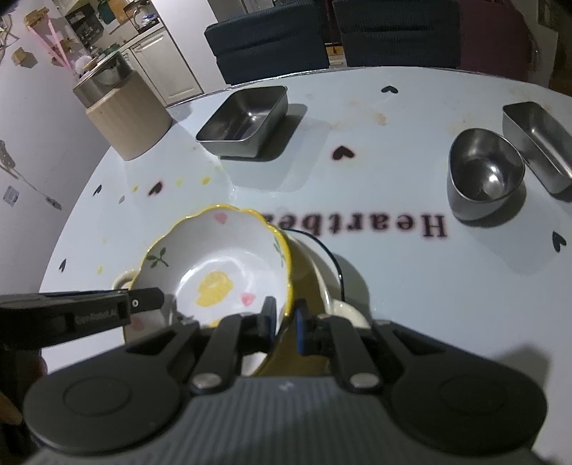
What depth does the camera see the point at [506, 292] at?
The camera depth at the point at [506, 292] is 17.7 cm.
Need depth of the point at [104, 308] from the camera.
The camera is separated from the point at [104, 308] by 12.2 cm.
Work out how far the point at [189, 28] is from the camera's viewpoint.
From the lens, the point at [189, 28] is about 143.3 cm away.
